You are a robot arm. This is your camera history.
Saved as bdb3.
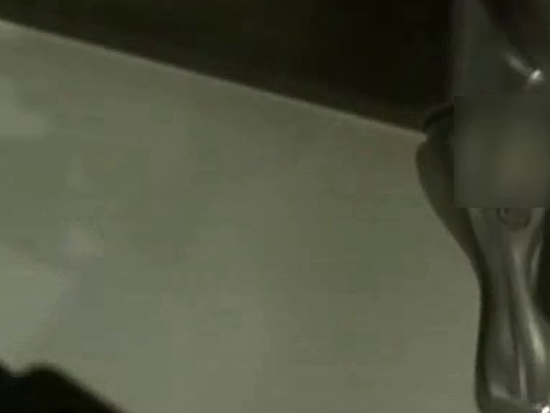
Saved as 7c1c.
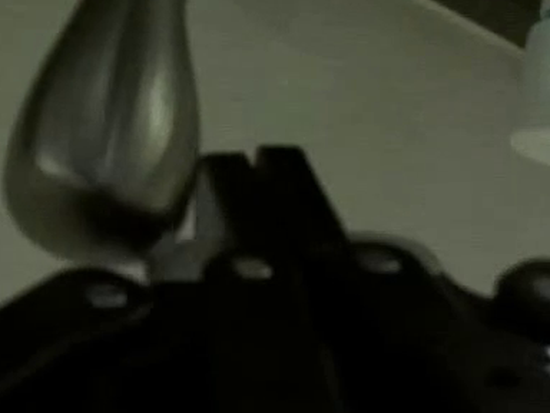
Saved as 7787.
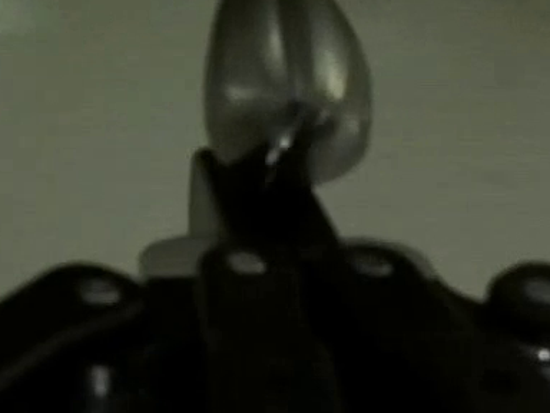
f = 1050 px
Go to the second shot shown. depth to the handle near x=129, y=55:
15.8 cm
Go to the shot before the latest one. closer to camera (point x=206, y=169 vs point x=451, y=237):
Point x=206, y=169
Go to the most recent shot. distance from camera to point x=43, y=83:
31.0 cm
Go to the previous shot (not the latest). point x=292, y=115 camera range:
33.4 cm
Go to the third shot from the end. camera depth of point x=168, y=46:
45.9 cm
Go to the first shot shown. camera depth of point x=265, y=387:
45.1 cm
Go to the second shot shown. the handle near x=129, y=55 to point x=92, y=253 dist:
3.1 cm
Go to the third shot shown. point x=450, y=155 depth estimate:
36.7 cm
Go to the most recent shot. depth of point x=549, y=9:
37.7 cm
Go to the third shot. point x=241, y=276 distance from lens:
12.7 cm
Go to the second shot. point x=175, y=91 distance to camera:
15.9 cm
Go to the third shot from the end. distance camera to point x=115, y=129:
45.4 cm
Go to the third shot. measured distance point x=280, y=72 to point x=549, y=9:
23.6 cm
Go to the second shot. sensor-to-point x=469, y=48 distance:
36.5 cm
